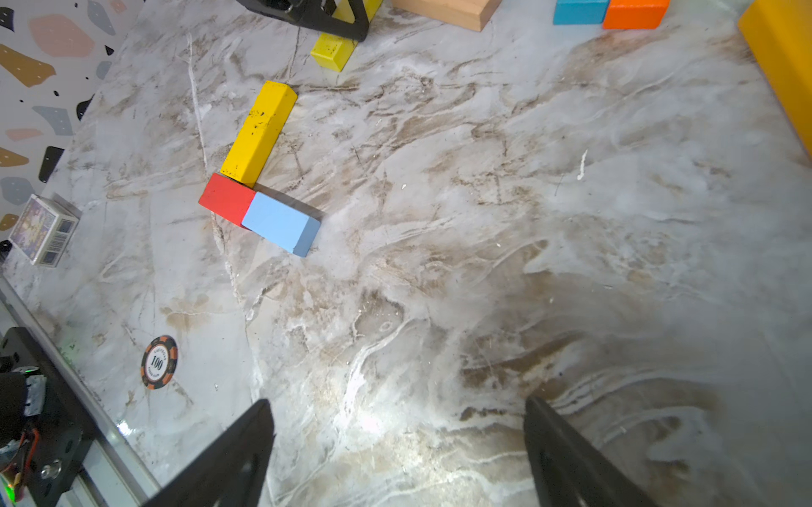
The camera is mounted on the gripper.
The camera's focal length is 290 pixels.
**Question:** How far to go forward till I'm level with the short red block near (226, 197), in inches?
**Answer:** 6.6 in

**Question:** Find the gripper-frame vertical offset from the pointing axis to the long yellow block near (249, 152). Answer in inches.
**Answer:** Up by 2.0 in

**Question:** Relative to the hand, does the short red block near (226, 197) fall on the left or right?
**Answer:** Left

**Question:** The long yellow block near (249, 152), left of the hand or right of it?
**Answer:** Left

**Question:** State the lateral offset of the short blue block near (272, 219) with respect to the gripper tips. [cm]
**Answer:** Left by 9.9 cm

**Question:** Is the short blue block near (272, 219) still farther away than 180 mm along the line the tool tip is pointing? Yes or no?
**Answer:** No

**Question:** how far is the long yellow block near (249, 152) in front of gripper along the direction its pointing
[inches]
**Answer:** 7.5 in

